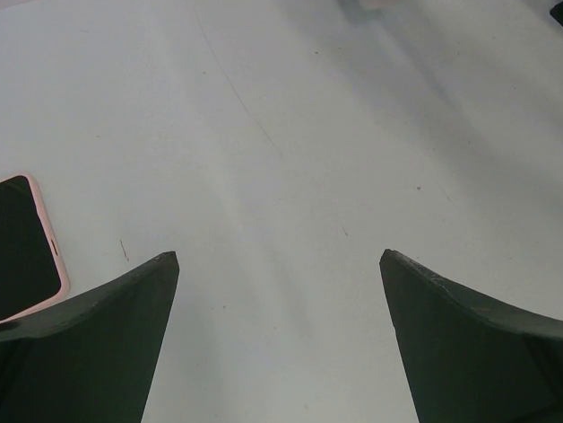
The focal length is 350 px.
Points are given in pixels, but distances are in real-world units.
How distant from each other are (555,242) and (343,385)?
289mm

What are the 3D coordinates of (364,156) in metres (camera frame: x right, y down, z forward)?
(0.099, -0.065, 0.418)

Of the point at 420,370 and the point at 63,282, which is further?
the point at 63,282

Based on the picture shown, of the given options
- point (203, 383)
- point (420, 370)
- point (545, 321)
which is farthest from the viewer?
point (203, 383)

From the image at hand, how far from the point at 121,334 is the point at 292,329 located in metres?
0.27

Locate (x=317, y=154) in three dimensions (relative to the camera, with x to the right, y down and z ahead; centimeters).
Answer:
(4.3, -6.8, 41.7)

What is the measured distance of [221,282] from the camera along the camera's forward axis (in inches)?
14.35

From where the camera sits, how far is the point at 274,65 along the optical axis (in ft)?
1.50

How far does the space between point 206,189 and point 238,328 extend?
0.511ft

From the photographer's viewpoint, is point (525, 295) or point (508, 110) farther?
point (508, 110)

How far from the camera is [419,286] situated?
0.11 m

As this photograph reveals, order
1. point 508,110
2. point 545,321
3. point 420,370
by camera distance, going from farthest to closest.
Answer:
1. point 508,110
2. point 420,370
3. point 545,321

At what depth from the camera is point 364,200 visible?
0.40 meters

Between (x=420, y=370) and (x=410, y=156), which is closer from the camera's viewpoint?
(x=420, y=370)

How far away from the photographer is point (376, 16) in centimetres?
49.2

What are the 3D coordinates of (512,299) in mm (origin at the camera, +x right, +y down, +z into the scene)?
(247, 94, 369)

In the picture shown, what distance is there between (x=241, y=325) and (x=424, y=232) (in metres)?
0.22

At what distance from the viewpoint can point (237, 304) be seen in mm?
358

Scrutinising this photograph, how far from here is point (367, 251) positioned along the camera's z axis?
1.249 feet

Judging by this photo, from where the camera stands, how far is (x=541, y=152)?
0.43m

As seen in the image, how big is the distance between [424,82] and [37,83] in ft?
1.62

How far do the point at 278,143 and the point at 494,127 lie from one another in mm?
274

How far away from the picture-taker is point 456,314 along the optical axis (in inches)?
3.39
